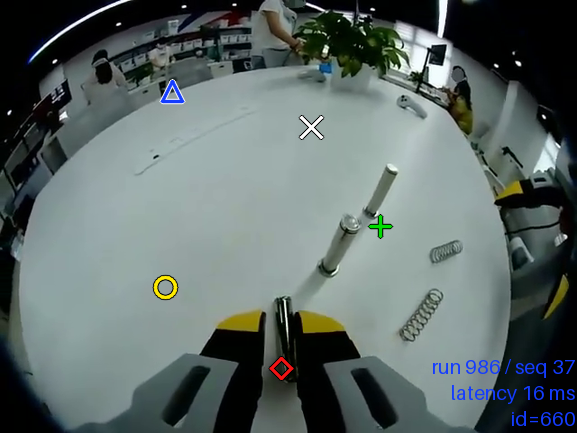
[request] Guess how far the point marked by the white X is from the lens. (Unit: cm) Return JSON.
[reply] {"value_cm": 29.9}
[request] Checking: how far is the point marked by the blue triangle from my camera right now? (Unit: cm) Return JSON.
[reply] {"value_cm": 173.9}
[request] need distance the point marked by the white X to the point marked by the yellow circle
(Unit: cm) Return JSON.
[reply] {"value_cm": 31.4}
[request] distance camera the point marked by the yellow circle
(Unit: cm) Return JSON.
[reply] {"value_cm": 13.0}
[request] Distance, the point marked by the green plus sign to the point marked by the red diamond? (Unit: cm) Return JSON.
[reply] {"value_cm": 15.1}
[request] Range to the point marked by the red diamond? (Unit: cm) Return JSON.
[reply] {"value_cm": 9.7}
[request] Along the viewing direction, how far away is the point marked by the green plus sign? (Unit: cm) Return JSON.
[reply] {"value_cm": 17.1}
